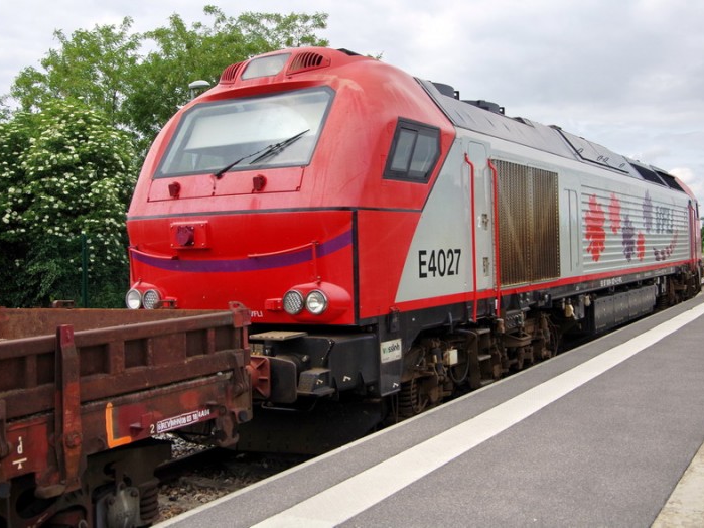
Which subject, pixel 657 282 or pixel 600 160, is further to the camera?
pixel 657 282

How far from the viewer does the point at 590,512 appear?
4207 millimetres

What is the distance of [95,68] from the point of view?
3184 centimetres

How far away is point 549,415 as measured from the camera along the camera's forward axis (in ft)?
21.2

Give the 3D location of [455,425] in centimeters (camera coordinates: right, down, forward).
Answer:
(85, 133, 616)

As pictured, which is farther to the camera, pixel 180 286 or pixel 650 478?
pixel 180 286

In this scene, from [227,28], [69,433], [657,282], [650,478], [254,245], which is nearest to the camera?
[69,433]

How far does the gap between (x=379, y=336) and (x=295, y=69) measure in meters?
2.56

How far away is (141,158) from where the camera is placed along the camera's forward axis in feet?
73.1

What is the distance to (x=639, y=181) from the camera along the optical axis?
1588 cm

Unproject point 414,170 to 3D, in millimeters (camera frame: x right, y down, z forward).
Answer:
(565, -844, 6785)

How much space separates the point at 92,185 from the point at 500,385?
10.5 meters

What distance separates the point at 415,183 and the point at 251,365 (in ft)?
7.50

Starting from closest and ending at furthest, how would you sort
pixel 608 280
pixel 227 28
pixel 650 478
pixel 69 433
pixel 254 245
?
pixel 69 433
pixel 650 478
pixel 254 245
pixel 608 280
pixel 227 28

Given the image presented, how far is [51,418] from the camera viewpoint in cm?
379

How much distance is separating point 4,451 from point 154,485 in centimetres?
153

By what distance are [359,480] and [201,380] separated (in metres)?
1.19

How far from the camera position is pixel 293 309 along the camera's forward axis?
601cm

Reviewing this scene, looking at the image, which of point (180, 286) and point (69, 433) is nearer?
point (69, 433)

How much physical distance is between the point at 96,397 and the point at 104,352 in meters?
0.25

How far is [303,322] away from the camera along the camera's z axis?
610 cm

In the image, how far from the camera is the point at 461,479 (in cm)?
479

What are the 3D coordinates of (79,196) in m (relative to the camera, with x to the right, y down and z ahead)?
(-5.59, -1.37, 15.30)
